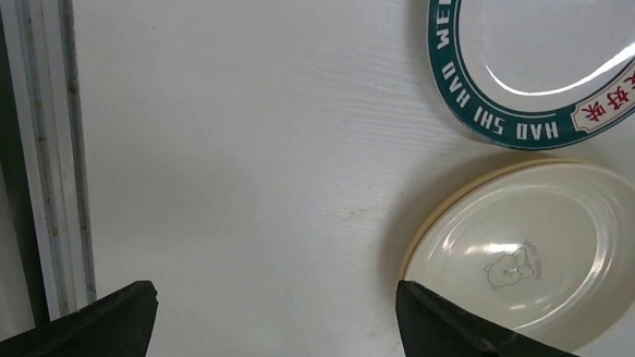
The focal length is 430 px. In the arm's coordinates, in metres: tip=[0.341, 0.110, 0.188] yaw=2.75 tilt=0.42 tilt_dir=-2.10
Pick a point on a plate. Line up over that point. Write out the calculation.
Plate: at (532, 52)
Going straight down, the gripper lands at: (267, 155)
Error right in the image ~ 0.173 m
Error up in the image ~ 0.066 m
Image right, in the arm's axes = (cos(yaw), sin(yaw)) = (cos(2.75), sin(2.75)) = (-0.924, 0.382)
Image up, in the arm's axes = (-sin(yaw), cos(yaw)) = (-0.382, -0.924)
Move = error right * image right + error up * image up = 0.173 * (-0.924, 0.382) + 0.066 * (-0.382, -0.924) = (-0.185, 0.005) m
New position = tip + move = (0.341, 0.110) + (-0.185, 0.005) = (0.156, 0.115) m
Length of the move = sqrt((-0.185)**2 + 0.005**2) = 0.185 m
Lined up already (within 0.02 m)? 0.185 >= 0.02, so no
